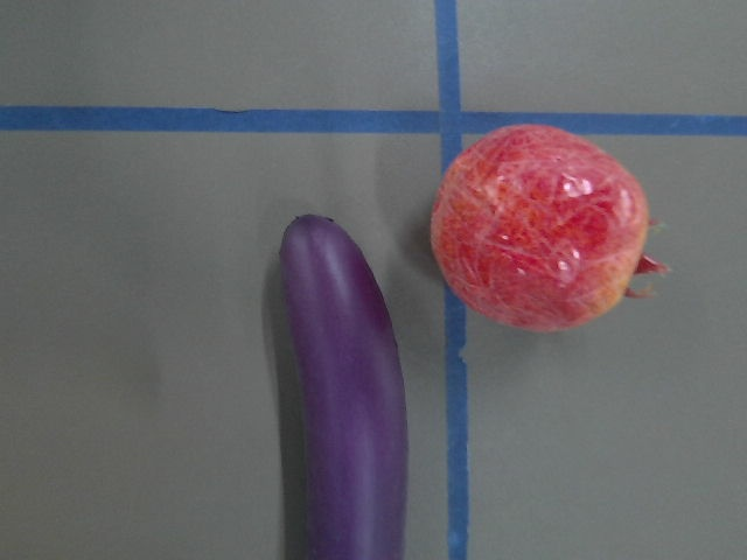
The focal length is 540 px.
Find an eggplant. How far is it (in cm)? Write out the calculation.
Pixel: (339, 315)
Edge pixels: (301, 392), (403, 382)
Apparent size = √((403 − 301)² + (392 − 382)²) = 102 px
Real size ≈ 4.0 cm
Distance = focal length × real size ÷ apparent size = 540 × 4.0 ÷ 102 = 21.2 cm
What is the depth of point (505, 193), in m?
0.179
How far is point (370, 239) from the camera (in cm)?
23.9
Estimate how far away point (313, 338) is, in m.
0.205
